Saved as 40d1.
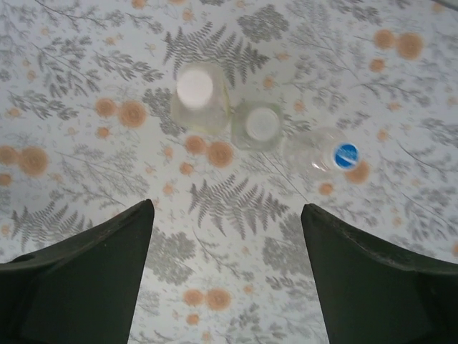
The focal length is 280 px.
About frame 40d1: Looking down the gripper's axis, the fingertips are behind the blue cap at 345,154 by 11.0 cm.
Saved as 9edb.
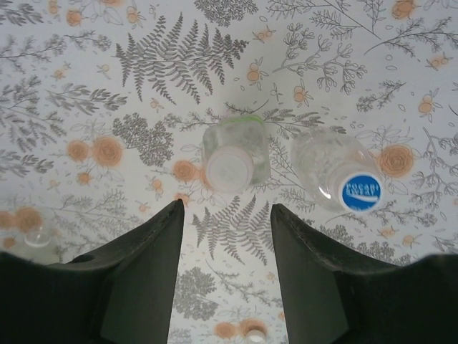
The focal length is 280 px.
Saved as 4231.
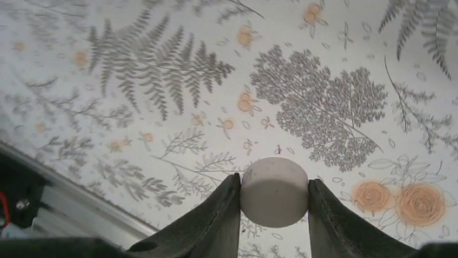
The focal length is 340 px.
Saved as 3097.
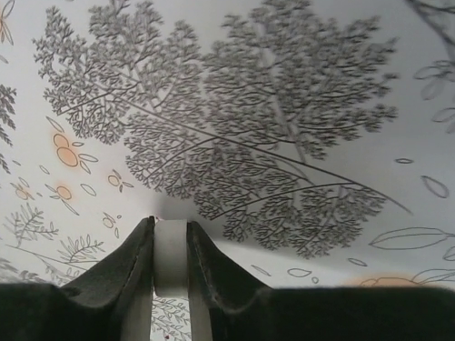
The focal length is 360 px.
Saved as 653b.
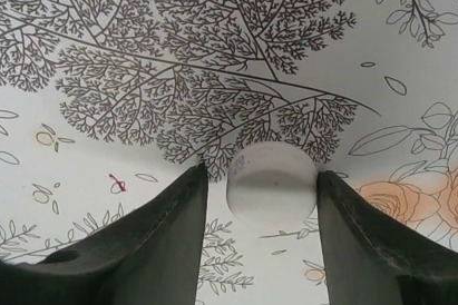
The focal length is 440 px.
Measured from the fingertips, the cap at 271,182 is 1.0 cm away.
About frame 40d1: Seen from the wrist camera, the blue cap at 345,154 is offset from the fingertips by 11.5 cm to the right.
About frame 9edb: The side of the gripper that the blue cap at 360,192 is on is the right.
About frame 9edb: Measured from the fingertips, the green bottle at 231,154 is 5.0 cm away.
